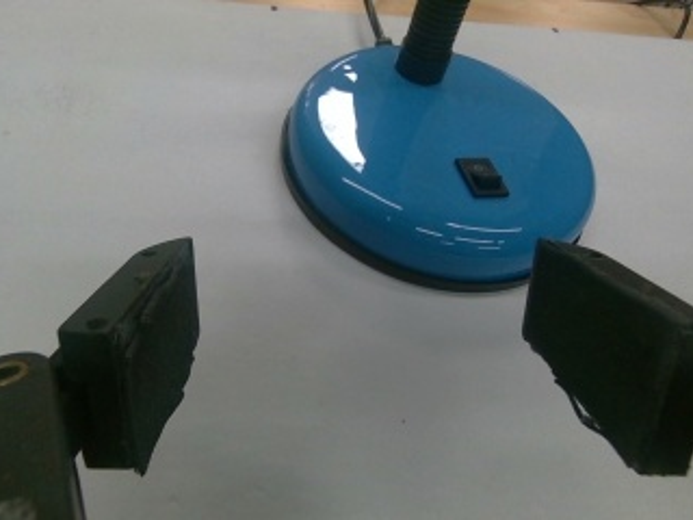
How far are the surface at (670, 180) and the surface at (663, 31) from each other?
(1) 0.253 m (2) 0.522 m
(1) 0.253 m
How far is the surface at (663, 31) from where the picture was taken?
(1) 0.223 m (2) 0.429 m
(2) 0.429 m
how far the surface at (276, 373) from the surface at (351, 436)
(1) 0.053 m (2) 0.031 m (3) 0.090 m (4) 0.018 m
(2) 0.031 m
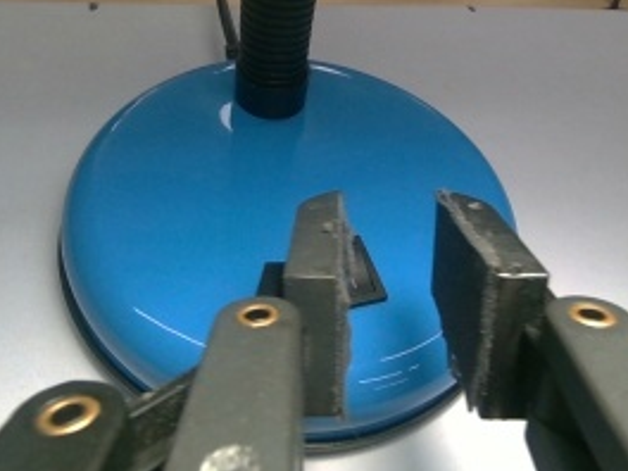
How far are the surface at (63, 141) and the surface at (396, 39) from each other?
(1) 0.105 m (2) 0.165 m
(2) 0.165 m
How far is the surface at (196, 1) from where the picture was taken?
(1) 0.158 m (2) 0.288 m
(2) 0.288 m
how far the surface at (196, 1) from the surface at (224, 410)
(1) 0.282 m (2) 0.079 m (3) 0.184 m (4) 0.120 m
(1) 0.282 m
